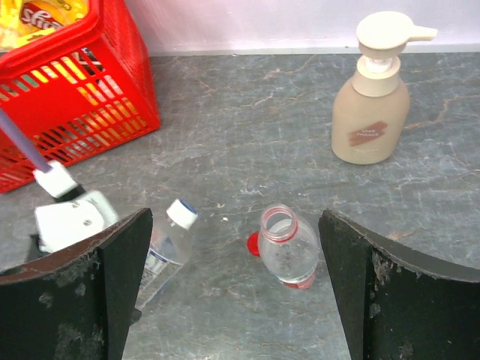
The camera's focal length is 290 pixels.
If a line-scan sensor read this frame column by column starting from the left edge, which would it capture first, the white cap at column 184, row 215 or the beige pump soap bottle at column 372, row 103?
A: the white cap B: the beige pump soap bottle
A: the white cap
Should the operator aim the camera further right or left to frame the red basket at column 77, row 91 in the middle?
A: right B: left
B: left
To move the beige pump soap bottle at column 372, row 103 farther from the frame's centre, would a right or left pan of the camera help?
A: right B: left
B: left
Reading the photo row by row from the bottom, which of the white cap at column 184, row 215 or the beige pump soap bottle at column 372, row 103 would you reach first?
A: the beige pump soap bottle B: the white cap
B: the white cap
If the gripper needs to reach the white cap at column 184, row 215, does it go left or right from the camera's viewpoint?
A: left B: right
A: left
